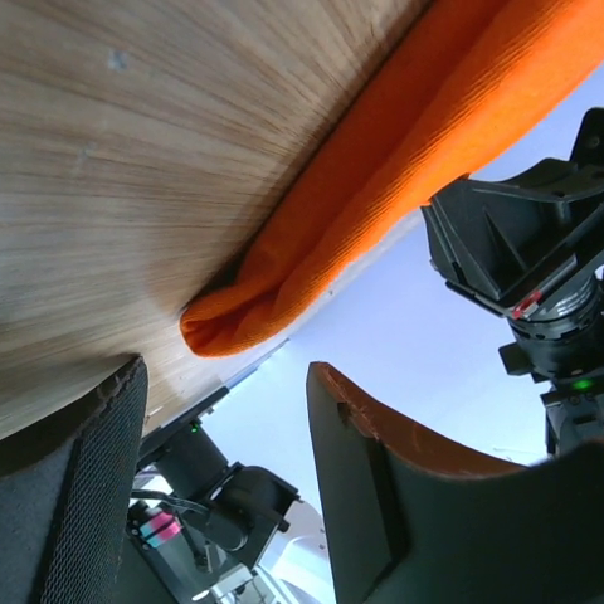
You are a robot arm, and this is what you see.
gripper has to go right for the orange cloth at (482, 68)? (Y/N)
Y.
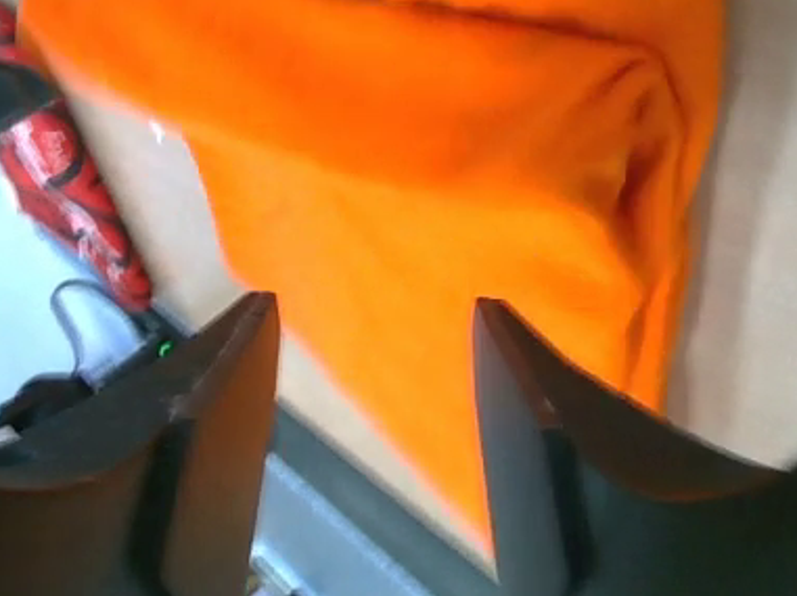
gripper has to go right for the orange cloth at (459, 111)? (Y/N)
Y.
